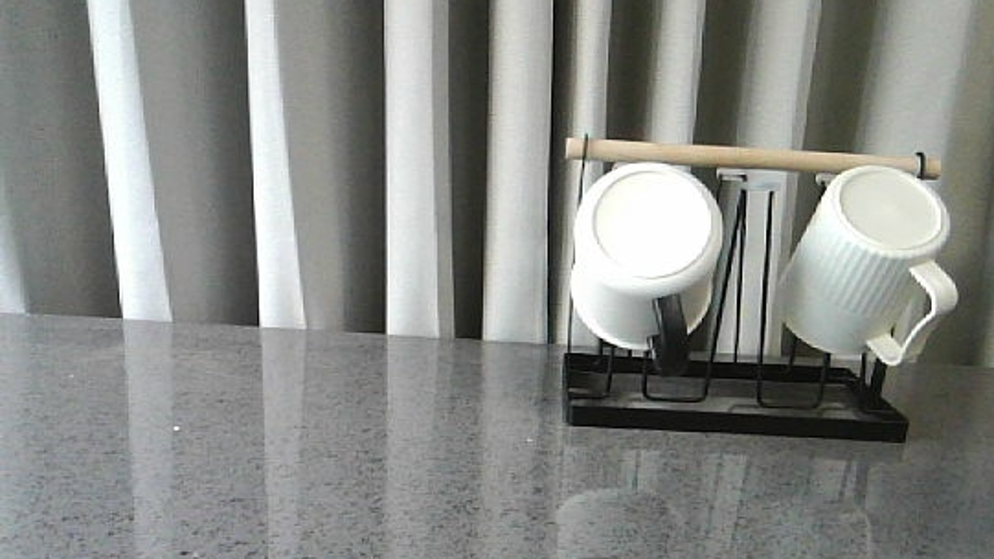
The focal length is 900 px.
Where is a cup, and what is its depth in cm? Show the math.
Pixel: (875, 234)
Edge pixels: (837, 351), (922, 182)
Size in pixels = √((922 − 837)² + (351 − 182)²) = 189 px
Actual size ≈ 11.5 cm
Depth = focal length × actual size ÷ size in pixels = 900 × 11.5 ÷ 189 = 54.8 cm
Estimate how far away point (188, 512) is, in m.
0.426
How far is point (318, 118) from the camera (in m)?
0.715
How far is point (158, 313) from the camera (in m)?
0.749
